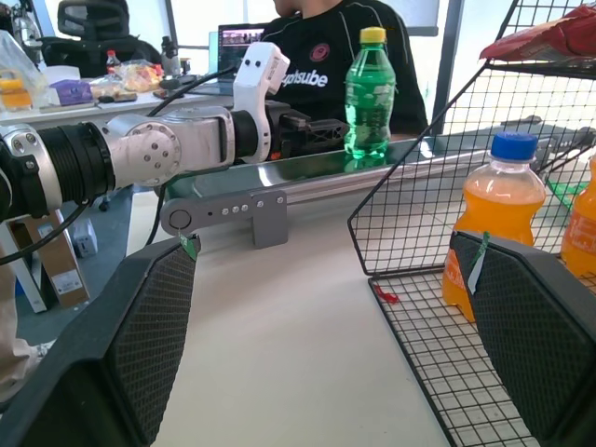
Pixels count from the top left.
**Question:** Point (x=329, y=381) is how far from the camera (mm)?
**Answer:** Somewhere near 274 mm.

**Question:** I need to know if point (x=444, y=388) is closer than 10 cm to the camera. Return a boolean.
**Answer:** false

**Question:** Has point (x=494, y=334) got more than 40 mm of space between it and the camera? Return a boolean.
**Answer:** true

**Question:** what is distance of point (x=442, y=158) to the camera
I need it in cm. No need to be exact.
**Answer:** Depth: 50 cm.

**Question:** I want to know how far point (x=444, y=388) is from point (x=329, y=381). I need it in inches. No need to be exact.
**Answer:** About 3 in apart.

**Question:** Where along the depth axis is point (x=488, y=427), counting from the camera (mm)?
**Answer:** It's 240 mm away.

